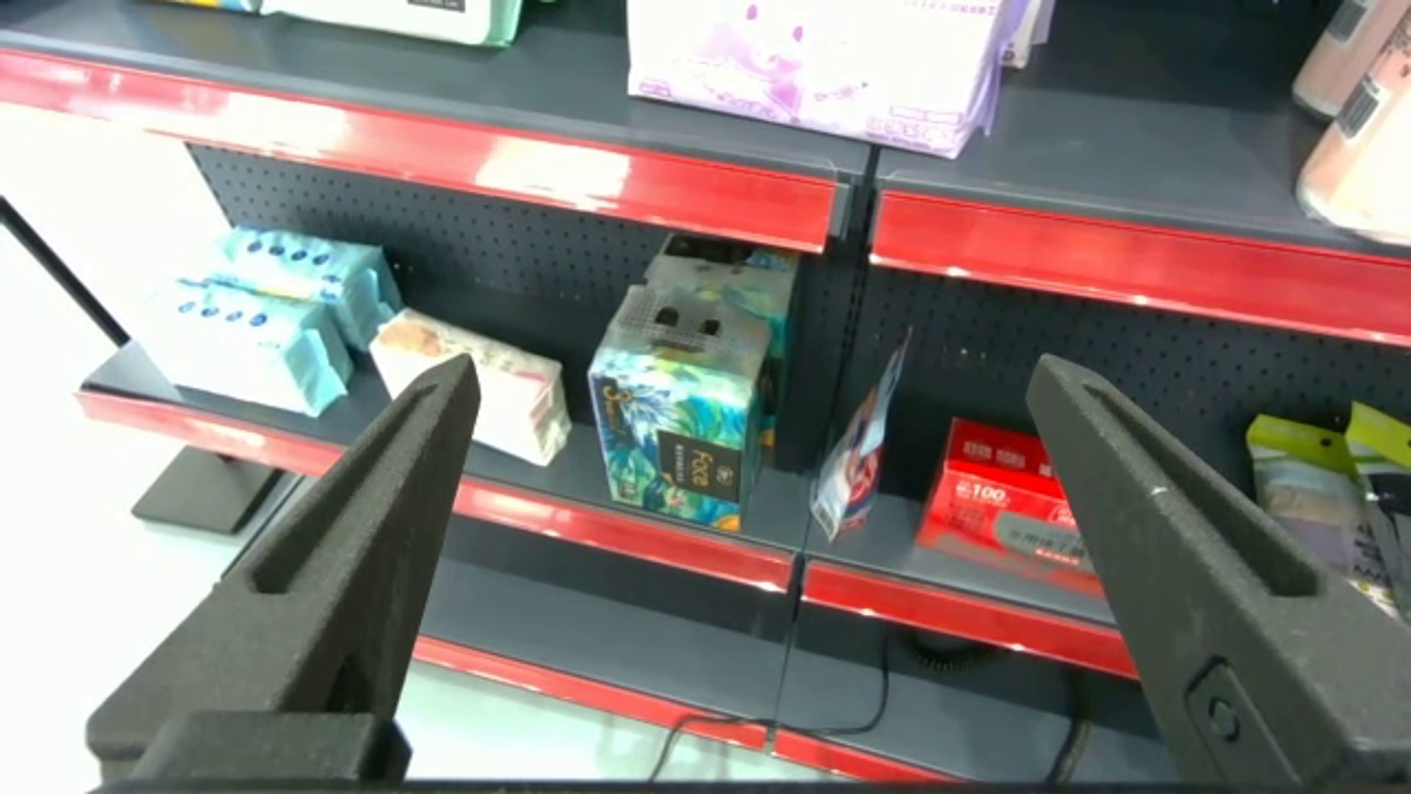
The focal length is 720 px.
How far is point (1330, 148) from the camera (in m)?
0.350
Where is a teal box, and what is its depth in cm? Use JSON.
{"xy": [677, 362], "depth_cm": 56.7}
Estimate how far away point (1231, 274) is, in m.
0.354
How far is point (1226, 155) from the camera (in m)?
0.396
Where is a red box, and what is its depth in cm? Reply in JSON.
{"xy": [997, 506], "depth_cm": 60.6}
